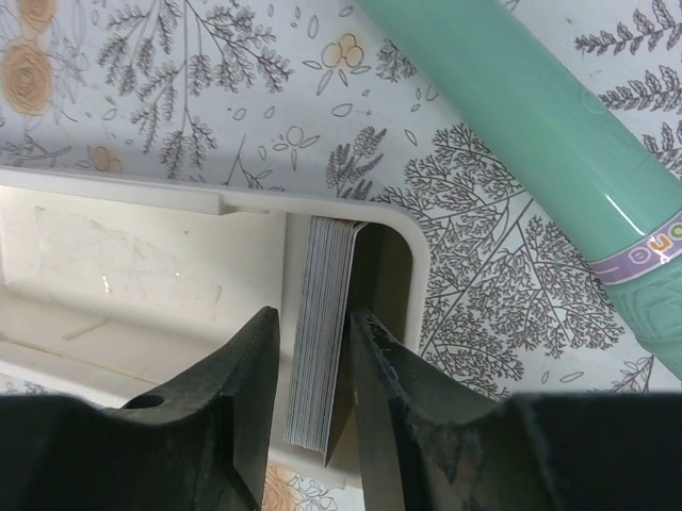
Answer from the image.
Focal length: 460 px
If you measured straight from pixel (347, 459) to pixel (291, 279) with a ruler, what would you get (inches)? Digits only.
3.5
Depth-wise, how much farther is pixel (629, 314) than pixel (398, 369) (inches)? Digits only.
2.3
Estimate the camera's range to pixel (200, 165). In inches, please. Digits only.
8.7
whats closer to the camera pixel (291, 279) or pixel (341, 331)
pixel (341, 331)
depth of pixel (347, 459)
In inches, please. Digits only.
6.0
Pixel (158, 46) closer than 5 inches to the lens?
No
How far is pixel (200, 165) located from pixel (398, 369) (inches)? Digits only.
6.5
